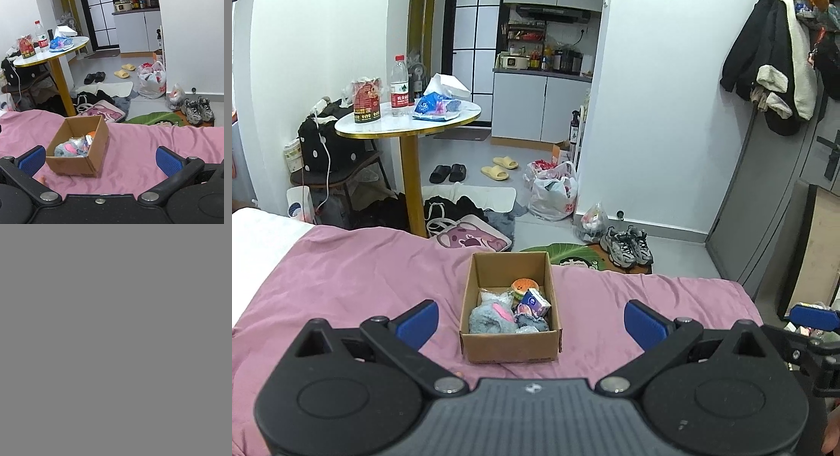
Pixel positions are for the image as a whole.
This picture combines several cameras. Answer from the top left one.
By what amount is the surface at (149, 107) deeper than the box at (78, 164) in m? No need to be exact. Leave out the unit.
1.0

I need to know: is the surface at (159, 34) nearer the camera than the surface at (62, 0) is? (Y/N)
Y.

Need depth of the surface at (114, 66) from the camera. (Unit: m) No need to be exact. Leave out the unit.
2.4

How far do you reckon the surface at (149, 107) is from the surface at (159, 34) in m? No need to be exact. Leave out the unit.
0.7

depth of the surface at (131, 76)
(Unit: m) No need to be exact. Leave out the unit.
2.0

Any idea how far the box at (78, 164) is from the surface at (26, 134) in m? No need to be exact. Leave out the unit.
0.4

